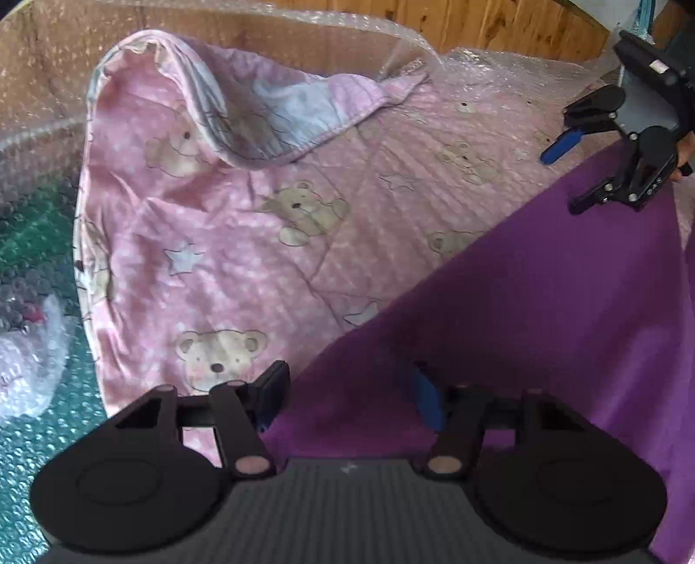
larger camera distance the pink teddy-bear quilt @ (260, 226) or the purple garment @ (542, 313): The pink teddy-bear quilt
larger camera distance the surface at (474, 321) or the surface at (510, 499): The surface at (474, 321)
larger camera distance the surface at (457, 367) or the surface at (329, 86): The surface at (329, 86)
